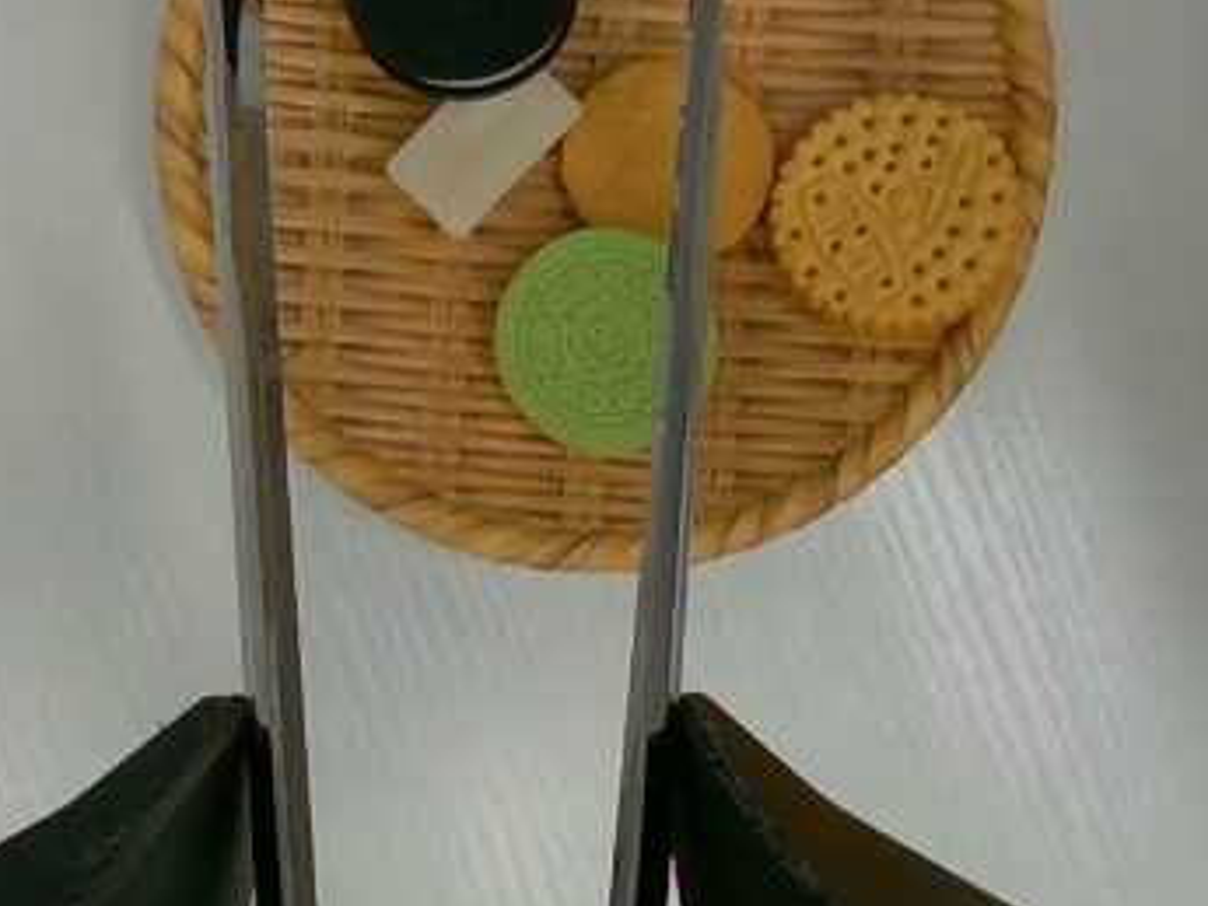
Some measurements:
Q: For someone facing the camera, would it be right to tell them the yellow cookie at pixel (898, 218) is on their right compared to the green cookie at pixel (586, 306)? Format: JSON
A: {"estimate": "no"}
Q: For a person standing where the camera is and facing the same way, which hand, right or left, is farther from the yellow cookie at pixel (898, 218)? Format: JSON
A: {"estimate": "left"}
